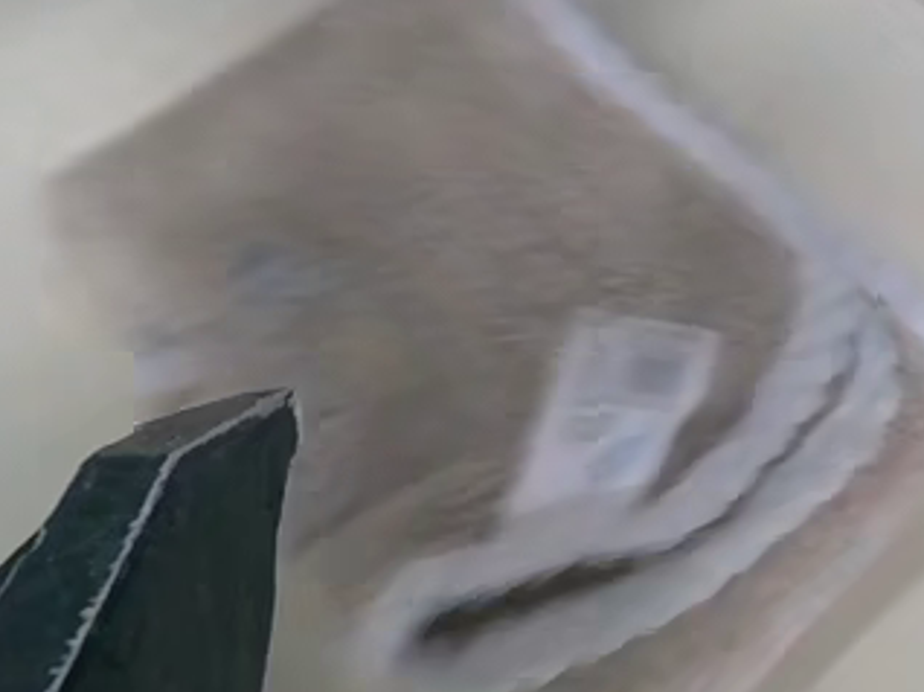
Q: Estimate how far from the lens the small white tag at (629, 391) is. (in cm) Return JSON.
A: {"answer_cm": 21.8}
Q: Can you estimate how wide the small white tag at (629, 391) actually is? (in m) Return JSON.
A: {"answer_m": 0.025}
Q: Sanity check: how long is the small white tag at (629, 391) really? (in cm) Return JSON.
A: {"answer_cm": 3.7}
